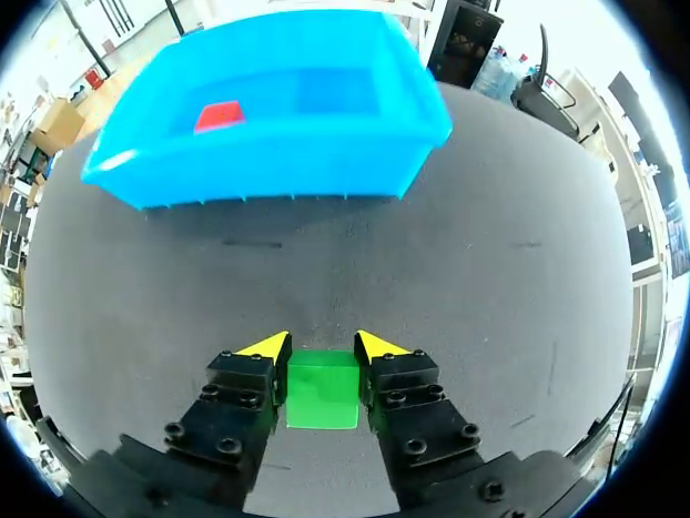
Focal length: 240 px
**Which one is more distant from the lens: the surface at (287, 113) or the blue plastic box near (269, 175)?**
Of the surface at (287, 113) and the blue plastic box near (269, 175), the more distant from the viewpoint is the surface at (287, 113).

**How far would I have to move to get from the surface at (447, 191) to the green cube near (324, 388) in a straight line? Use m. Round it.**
In the real scene, the surface at (447, 191) and the green cube near (324, 388) are separated by 0.15 m, point to point.

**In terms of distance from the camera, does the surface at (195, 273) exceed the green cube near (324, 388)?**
yes

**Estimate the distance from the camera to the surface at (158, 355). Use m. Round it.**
The surface at (158, 355) sits 0.12 m from the camera.

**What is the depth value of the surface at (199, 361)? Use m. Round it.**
By my estimate, the surface at (199, 361) is 0.12 m from the camera.

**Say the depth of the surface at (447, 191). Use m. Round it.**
The depth of the surface at (447, 191) is 0.16 m.

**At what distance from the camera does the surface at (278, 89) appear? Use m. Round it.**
From the lens, the surface at (278, 89) is about 0.17 m away.

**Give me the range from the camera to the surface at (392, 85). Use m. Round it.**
The distance between the camera and the surface at (392, 85) comes out to 0.13 m.

